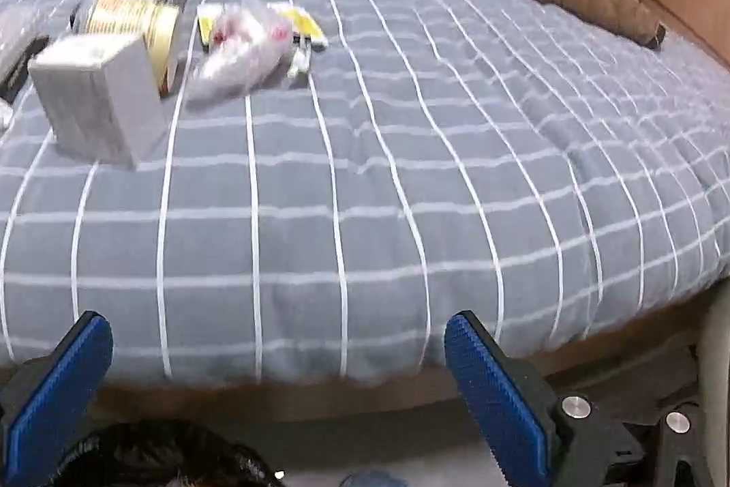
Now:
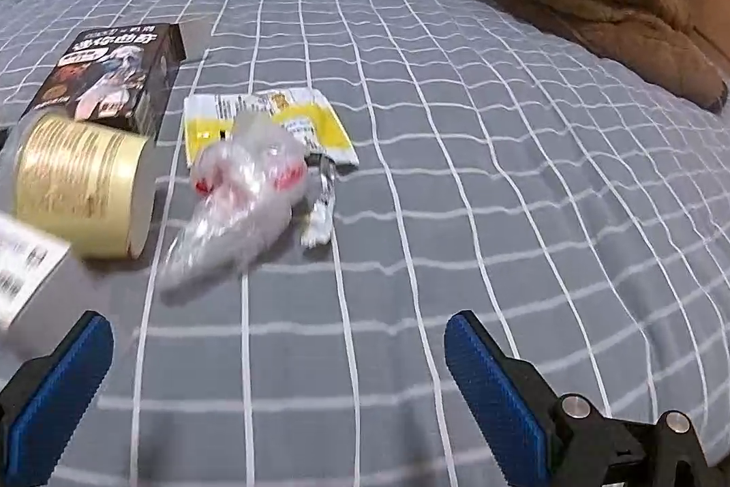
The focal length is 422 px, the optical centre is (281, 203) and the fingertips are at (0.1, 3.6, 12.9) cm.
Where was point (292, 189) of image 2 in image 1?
[280, 42]
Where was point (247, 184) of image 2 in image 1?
[250, 32]
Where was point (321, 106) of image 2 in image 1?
[300, 13]
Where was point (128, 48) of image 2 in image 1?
out of view
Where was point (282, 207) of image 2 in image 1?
[274, 51]
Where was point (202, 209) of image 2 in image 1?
[217, 50]
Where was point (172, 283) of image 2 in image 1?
[196, 93]
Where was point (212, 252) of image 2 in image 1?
[225, 75]
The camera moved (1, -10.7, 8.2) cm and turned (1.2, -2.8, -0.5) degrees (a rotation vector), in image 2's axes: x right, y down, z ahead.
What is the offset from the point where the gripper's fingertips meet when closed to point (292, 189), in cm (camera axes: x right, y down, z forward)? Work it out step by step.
In image 1: (280, 42)
Lens distortion: too large to triangulate
Estimated depth ≈ 21.8 cm
Right of the camera = (x - centre x) × depth / focal length = (292 - 281) × 21.8 / 422 = 0.6 cm
Down from the camera = (y - centre y) × depth / focal length = (189 - 203) × 21.8 / 422 = -0.7 cm
Offset = (right, down, depth) - fingertips = (0.6, -0.7, 21.8) - (0.1, 3.6, 12.9) = (0.5, -4.3, 8.9) cm
Between the fingers? no
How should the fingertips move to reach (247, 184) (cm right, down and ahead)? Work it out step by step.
In image 1: (250, 32)
Lens distortion: too large to triangulate
Estimated depth ≈ 20.7 cm
Right of the camera = (x - centre x) × depth / focal length = (247 - 281) × 20.7 / 422 = -1.7 cm
Down from the camera = (y - centre y) × depth / focal length = (184 - 203) × 20.7 / 422 = -0.9 cm
Offset = (right, down, depth) - fingertips = (-1.7, -0.9, 20.7) - (0.1, 3.6, 12.9) = (-1.8, -4.5, 7.8) cm
Between the fingers? no
